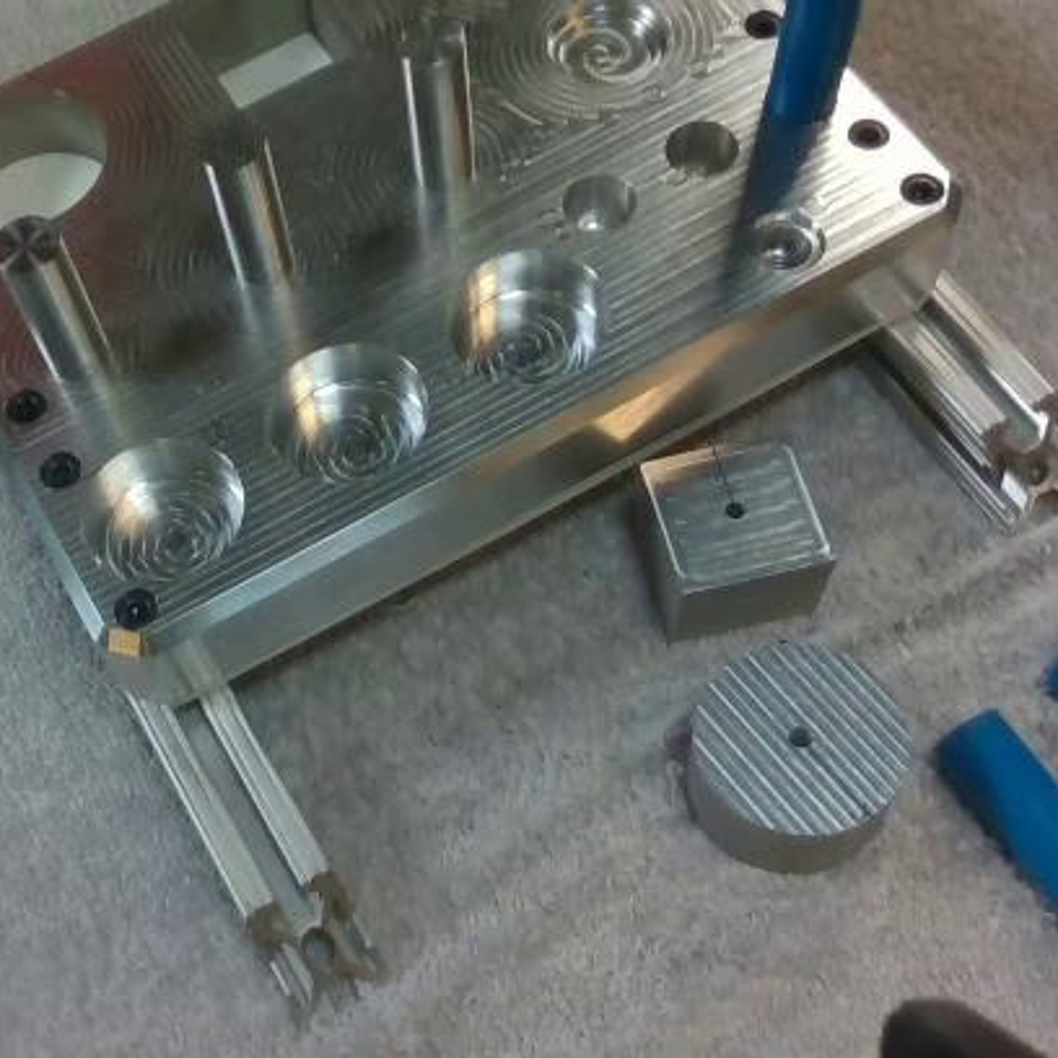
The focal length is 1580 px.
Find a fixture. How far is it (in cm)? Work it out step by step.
Pixel: (392, 340)
Opposite edges: (54, 566), (902, 121)
Size in the image = √((902 - 54)² + (566 - 121)²) = 958 px
Actual size ≈ 24.4 cm
Depth = focal length · actual size / size in the image = 1580 · 24.4 / 958 = 40.2 cm
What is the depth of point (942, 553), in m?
0.418
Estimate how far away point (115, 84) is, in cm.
44.5
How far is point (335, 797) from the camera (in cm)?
41.0
